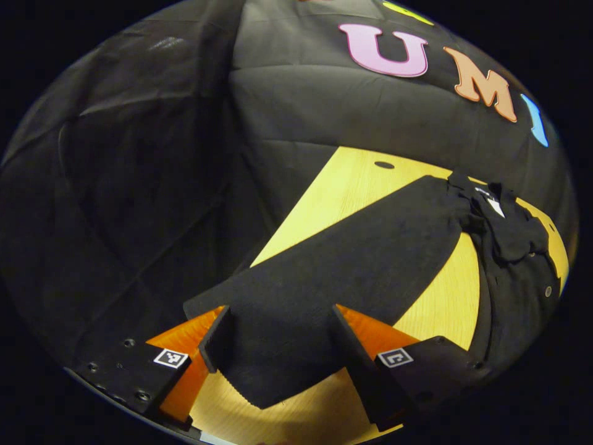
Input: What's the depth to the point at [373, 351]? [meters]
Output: 0.069
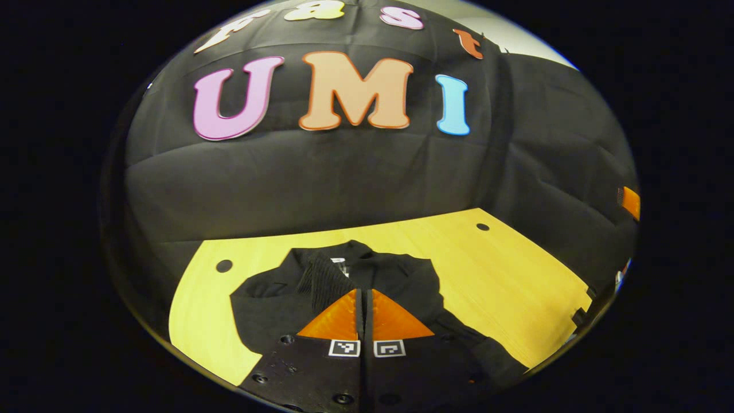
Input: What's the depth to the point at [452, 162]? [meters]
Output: 0.611
